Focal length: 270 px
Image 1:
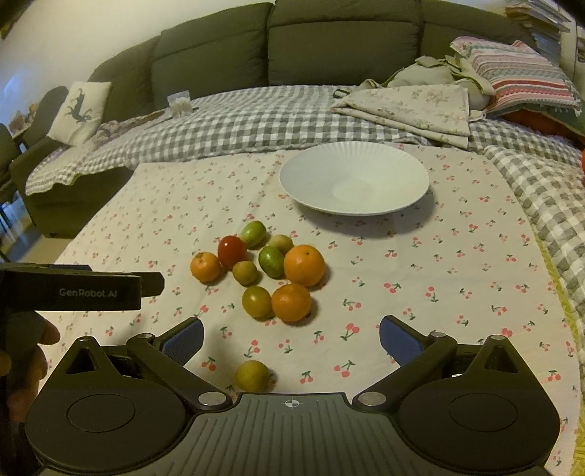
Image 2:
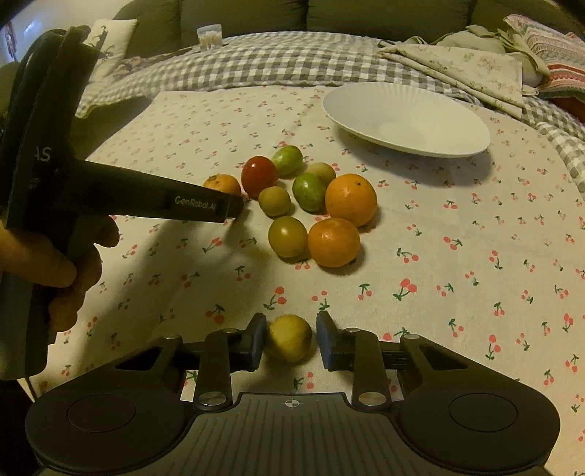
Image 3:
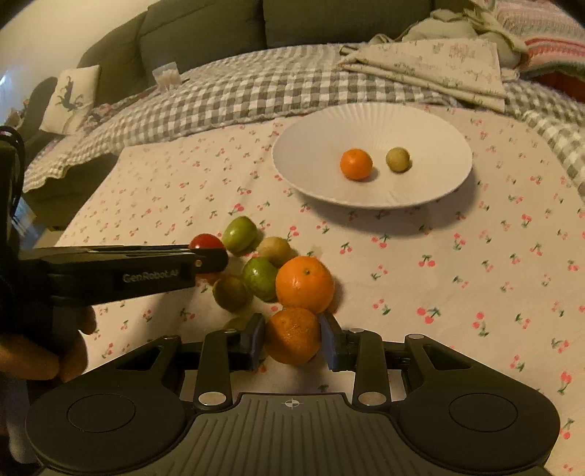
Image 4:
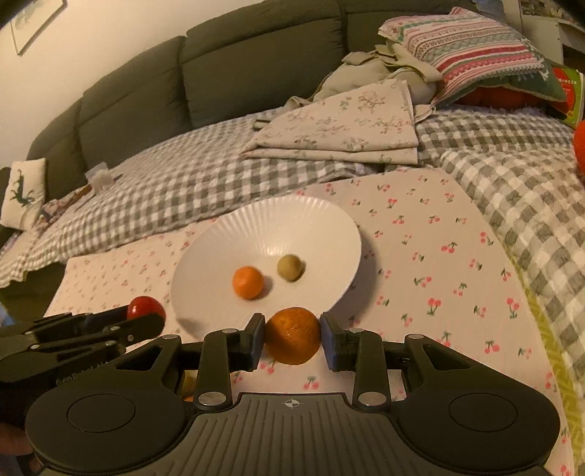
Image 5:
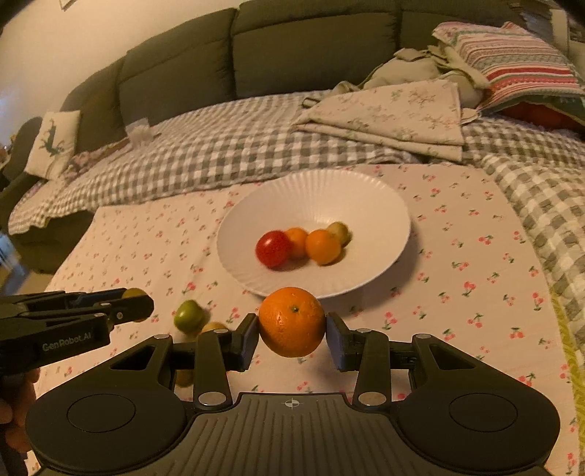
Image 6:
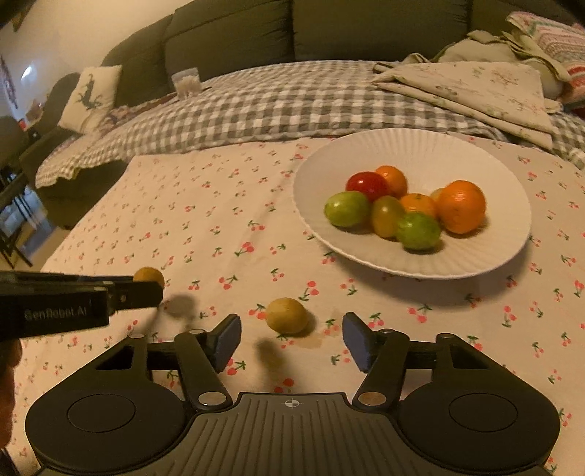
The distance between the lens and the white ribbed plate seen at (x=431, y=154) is 254 millimeters.
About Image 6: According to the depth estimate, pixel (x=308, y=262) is 223 millimeters from the camera.
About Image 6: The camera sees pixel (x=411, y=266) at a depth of 160 millimeters.
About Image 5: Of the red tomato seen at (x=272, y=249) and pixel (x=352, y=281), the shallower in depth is pixel (x=352, y=281).
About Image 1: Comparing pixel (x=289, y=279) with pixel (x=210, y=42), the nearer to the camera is pixel (x=289, y=279).
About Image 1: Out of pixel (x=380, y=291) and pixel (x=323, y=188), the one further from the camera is pixel (x=323, y=188).
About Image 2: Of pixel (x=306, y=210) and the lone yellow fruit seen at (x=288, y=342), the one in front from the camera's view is the lone yellow fruit seen at (x=288, y=342).
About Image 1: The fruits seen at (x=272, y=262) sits 287 millimeters from the camera.
